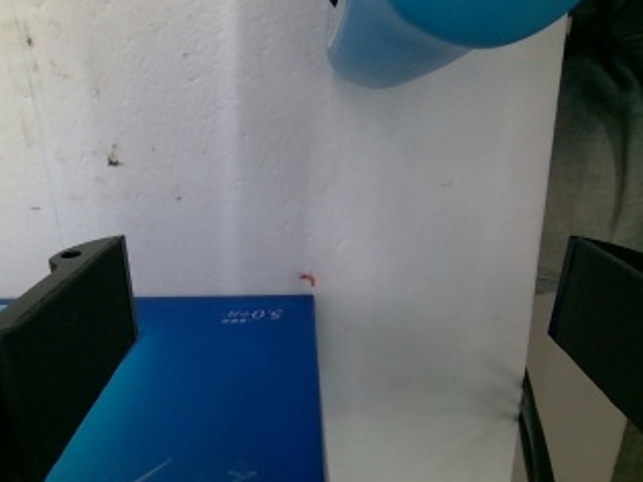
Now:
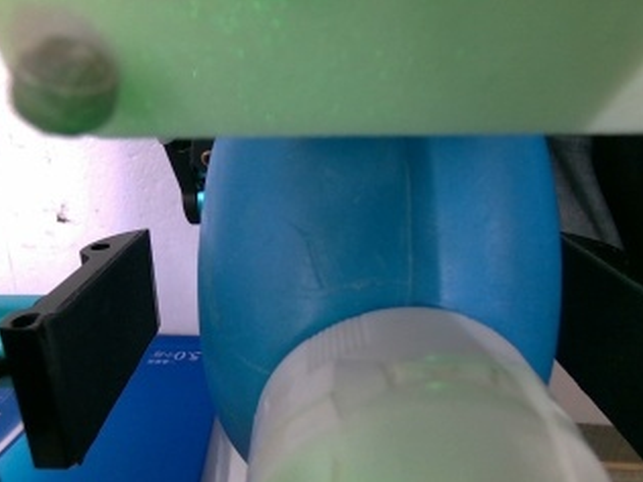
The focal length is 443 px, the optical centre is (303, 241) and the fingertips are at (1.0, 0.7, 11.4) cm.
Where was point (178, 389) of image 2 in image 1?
[265, 346]
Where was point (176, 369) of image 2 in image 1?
[256, 326]
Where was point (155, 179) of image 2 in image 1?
[220, 107]
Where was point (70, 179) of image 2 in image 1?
[122, 113]
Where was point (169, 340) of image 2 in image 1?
[243, 300]
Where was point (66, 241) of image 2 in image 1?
[119, 188]
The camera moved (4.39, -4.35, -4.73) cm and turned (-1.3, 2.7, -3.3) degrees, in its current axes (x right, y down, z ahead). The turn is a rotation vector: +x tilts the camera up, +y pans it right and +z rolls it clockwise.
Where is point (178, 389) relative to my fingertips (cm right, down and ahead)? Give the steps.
Match in image 1: (265, 346)
Lens distortion: small
With the camera's turn undone = (265, 346) rotated by (1.3, -2.7, 3.3) degrees = (238, 333)
Shift in x = 238 − 178 = 60 px
Pixels from centre = 238 − 303 = -65 px
Depth = (focal length × move right − pixels from centre × move ahead) / shift = (443 × 4.39 − (-65) × (-4.73)) / 60 = (1944.77 − 307.45) / 60 = 1637.32 / 60 = 27.3 cm
Right of the camera = (x − centre x) × depth / focal length = (178 − 303) × 27.3 / 443 = -7.7 cm
Down from the camera = (y − centre y) × depth / focal length = (389 − 241) × 27.3 / 443 = 9.1 cm
Offset = (right, down, depth) − fingertips = (-7.7, 9.1, 27.3) − (1.0, 0.7, 11.4) = (-8.7, 8.4, 15.9) cm
Between the fingers? no
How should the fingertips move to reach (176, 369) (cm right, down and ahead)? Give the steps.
Match in image 1: (256, 326)
Lens distortion: small
With the camera's turn undone = (256, 326) rotated by (1.3, -2.7, 3.3) degrees = (230, 313)
Shift in y = 313 − 369 = -56 px
Pixels from centre = 313 − 241 = 72 px
Depth = (focal length × move down − pixels from centre × move ahead) / shift = (443 × (-4.35) − 72 × (-4.73)) / (-56) = (-1927.05 − (-340.56)) / (-56) = -1586.49 / (-56) = 28.3 cm
Right of the camera = (x − centre x) × depth / focal length = (176 − 303) × 28.3 / 443 = -8.1 cm
Down from the camera = (y − centre y) × depth / focal length = (369 − 241) × 28.3 / 443 = 8.2 cm
Offset = (right, down, depth) − fingertips = (-8.1, 8.2, 28.3) − (1.0, 0.7, 11.4) = (-9.1, 7.5, 16.9) cm
Between the fingers? no
